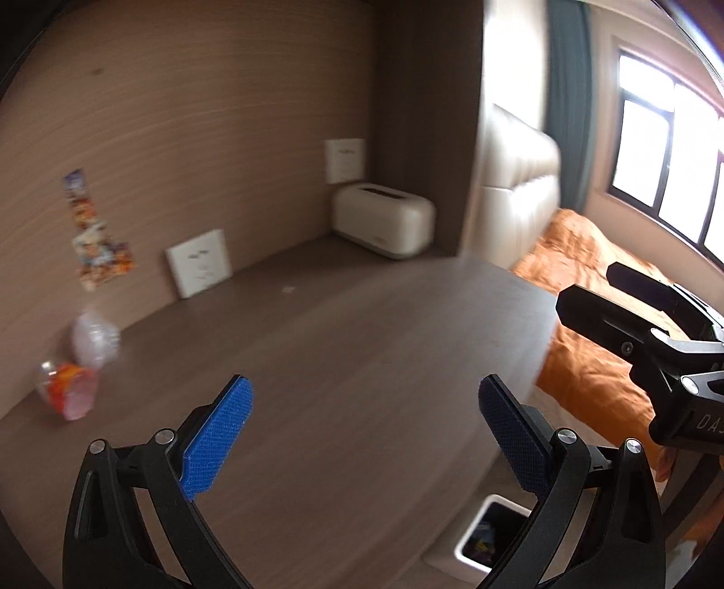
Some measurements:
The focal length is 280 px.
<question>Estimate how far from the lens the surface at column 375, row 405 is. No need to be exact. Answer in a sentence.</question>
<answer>Along the camera's viewing axis, the surface at column 375, row 405 is 0.24 m out.</answer>
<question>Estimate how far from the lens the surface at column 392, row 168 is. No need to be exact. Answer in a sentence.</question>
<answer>Along the camera's viewing axis, the surface at column 392, row 168 is 0.48 m out.</answer>
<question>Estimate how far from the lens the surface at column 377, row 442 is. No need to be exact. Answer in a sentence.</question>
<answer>Along the camera's viewing axis, the surface at column 377, row 442 is 0.22 m out.</answer>
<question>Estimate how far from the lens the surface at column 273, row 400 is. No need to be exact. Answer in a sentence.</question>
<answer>Along the camera's viewing axis, the surface at column 273, row 400 is 0.24 m out.</answer>
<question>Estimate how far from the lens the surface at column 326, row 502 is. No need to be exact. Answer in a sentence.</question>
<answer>Along the camera's viewing axis, the surface at column 326, row 502 is 0.17 m out.</answer>
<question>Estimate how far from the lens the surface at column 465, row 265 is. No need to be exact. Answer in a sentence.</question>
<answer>Along the camera's viewing axis, the surface at column 465, row 265 is 0.45 m out.</answer>
